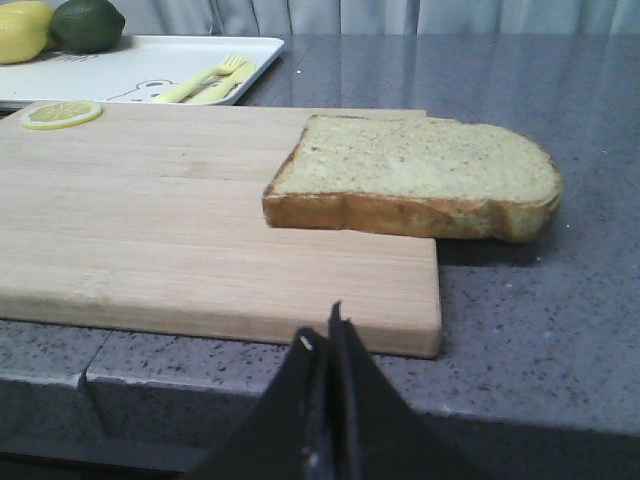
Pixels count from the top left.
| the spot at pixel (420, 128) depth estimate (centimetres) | 30 |
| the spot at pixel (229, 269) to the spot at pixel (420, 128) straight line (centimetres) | 16 |
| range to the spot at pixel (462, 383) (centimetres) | 18 |
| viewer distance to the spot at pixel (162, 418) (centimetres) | 19 |
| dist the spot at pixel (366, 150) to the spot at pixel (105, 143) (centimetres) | 19 |
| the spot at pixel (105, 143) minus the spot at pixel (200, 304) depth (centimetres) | 14 |
